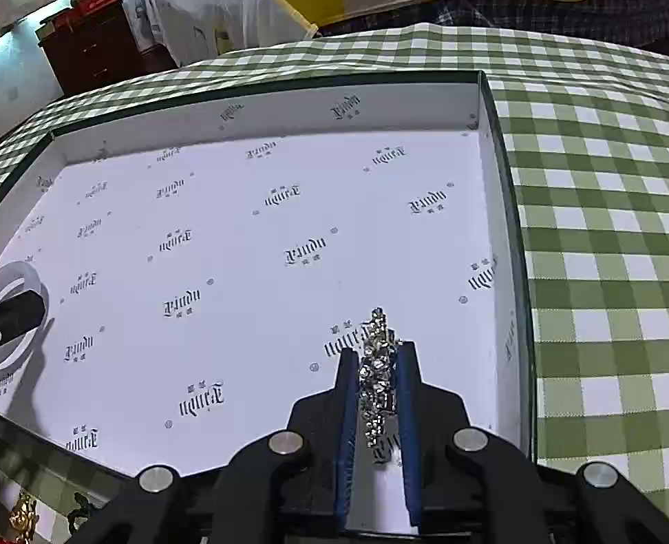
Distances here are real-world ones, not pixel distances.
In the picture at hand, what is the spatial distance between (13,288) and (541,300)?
0.277 metres

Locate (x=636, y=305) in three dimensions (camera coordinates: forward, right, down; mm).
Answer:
(134, 117, 14)

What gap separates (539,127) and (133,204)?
24.3 centimetres

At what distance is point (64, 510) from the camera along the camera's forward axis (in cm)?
12.2

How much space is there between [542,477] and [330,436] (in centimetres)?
4.2

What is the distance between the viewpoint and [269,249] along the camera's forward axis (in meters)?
0.187

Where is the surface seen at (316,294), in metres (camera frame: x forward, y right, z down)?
(0.166, -0.007, 0.009)

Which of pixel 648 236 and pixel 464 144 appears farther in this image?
pixel 464 144

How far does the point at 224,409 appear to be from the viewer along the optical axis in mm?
141

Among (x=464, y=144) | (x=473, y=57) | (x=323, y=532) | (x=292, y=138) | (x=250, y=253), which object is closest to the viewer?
(x=323, y=532)

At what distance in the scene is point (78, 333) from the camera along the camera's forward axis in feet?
0.582

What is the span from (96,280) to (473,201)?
0.193m

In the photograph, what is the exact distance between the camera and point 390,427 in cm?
12.0

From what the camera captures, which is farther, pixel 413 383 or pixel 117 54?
pixel 117 54

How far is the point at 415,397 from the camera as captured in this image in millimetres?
88

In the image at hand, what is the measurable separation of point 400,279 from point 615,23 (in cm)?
87.2

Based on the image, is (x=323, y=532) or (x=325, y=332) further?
(x=325, y=332)

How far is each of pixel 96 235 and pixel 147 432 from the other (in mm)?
136

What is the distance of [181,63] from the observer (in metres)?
1.162

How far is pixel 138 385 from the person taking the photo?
154 mm

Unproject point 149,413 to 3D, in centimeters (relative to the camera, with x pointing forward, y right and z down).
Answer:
(14.5, -7.2, 5.4)

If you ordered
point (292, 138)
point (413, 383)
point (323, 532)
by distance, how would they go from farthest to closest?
point (292, 138), point (413, 383), point (323, 532)

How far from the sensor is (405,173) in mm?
203
